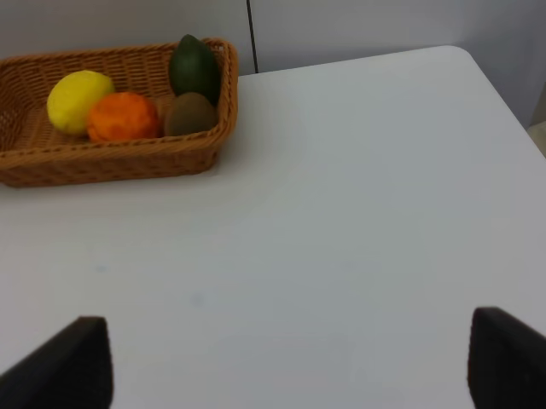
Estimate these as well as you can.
To reach the tan basket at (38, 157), the hand has to go left.
The along-axis distance from the fingertips to the tan basket works out to 37.8 centimetres.
